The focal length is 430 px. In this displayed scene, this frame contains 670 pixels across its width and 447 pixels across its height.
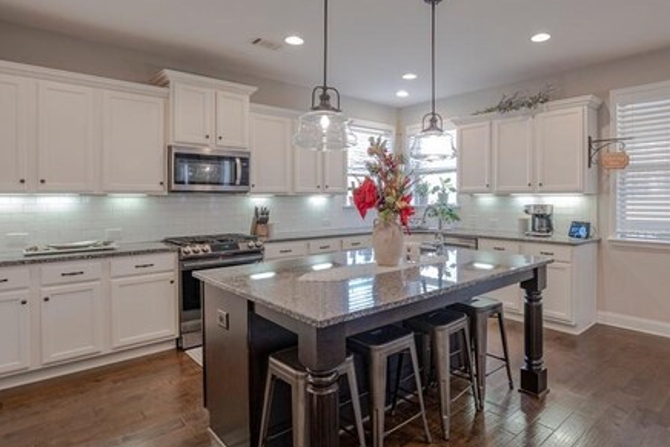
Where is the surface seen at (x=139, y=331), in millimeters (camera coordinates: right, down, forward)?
(-1613, 894, 3903)

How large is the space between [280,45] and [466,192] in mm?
2864

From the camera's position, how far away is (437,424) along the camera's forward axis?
2602 millimetres

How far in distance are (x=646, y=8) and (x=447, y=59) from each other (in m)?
1.79

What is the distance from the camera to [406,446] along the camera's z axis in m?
2.41

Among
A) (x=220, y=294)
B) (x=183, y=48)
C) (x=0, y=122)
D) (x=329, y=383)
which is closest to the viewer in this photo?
(x=329, y=383)

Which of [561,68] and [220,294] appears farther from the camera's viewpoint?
[561,68]

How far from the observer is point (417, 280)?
2.33m

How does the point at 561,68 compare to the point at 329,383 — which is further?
the point at 561,68

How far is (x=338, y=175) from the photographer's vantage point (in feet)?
18.2

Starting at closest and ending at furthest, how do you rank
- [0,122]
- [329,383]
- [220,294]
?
[329,383] → [220,294] → [0,122]

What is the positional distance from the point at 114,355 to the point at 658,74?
5.56 metres

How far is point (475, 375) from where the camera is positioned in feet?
9.07

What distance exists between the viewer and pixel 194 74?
454 cm

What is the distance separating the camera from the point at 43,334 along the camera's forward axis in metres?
3.51

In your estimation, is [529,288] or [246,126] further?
[246,126]

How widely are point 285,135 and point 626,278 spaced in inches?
159

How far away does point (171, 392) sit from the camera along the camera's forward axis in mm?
3276

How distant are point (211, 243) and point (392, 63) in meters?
2.58

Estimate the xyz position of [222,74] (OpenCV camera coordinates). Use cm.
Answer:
(-122, -167, 485)

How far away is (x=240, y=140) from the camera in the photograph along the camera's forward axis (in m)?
4.58

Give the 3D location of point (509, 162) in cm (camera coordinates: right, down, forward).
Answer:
(207, -73, 475)

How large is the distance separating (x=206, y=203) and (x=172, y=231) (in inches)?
17.4
